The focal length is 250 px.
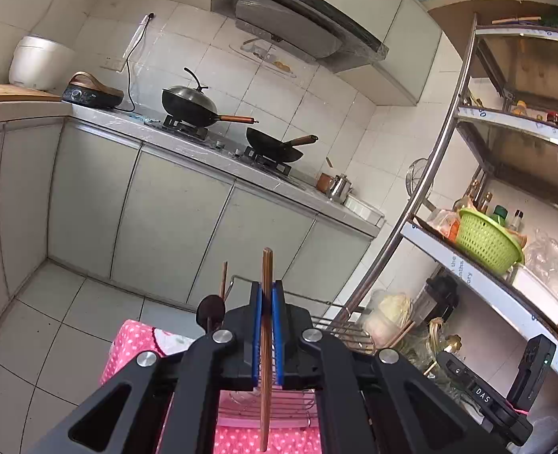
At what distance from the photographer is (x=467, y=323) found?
25.07 inches

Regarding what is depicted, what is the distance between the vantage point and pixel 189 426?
4.2cm

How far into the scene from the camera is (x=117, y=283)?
968mm

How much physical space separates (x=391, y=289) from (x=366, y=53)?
1162 millimetres

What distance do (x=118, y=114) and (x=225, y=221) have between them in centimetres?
64.6

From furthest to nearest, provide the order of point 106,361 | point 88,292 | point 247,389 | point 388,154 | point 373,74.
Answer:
point 388,154 → point 373,74 → point 88,292 → point 106,361 → point 247,389

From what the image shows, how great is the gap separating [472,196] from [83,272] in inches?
64.57

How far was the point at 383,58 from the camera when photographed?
90.6cm

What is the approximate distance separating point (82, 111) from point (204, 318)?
933mm

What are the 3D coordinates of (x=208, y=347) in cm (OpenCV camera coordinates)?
(-2.3, 4.0, 7.3)

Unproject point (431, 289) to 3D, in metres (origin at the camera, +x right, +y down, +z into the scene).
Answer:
(0.521, 0.211, 0.703)

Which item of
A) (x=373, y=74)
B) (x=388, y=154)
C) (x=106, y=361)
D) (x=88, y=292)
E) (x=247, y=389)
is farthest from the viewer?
(x=388, y=154)

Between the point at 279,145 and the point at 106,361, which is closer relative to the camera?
the point at 106,361

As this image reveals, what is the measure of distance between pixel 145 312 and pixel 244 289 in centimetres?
49.9

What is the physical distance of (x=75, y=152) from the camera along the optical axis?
0.687m

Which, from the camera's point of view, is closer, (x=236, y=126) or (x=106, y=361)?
(x=106, y=361)

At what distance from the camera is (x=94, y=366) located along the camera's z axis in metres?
0.588

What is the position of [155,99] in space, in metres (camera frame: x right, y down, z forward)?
(-0.707, -0.744, 1.155)

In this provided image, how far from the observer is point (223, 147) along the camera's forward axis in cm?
104.0

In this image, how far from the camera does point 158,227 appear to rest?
0.918 meters

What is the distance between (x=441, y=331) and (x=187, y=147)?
3.470 feet

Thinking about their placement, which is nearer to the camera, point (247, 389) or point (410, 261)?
point (247, 389)

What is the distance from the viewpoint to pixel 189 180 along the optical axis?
883mm
